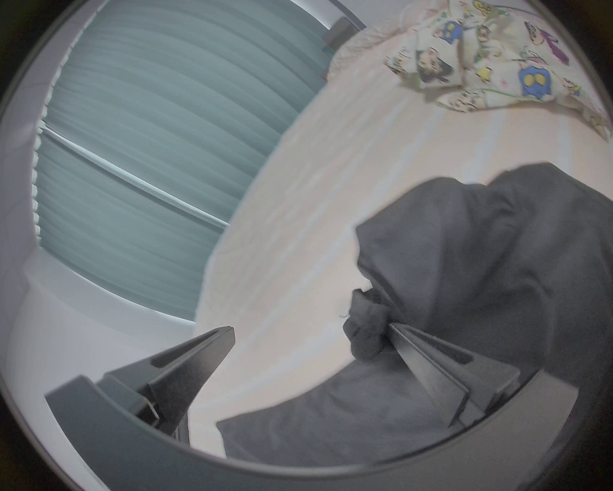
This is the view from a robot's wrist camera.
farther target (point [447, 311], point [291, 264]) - Point [291, 264]
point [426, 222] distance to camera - 4 in
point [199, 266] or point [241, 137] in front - Point [241, 137]
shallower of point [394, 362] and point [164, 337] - Point [394, 362]
